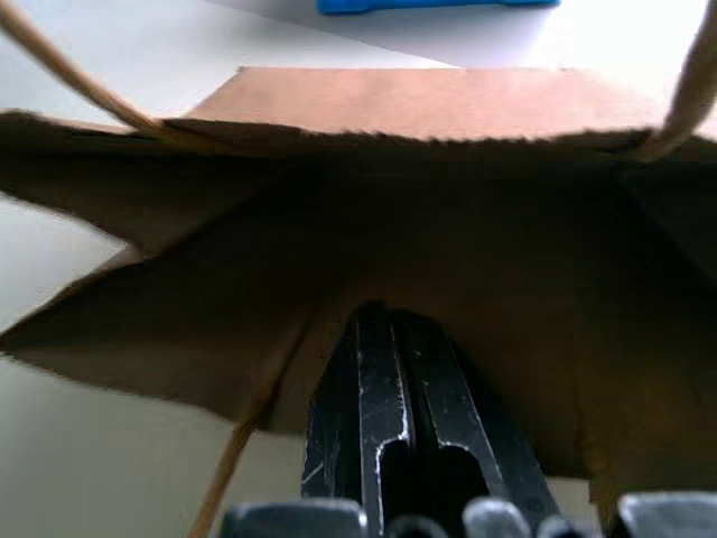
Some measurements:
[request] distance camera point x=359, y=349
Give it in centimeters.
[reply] 7.4 centimeters or so.
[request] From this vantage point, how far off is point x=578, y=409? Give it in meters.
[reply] Somewhere near 0.084 meters.
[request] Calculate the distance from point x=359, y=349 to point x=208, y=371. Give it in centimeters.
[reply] Roughly 4.0 centimeters in a straight line.
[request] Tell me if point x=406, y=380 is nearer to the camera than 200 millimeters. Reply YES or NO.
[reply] YES
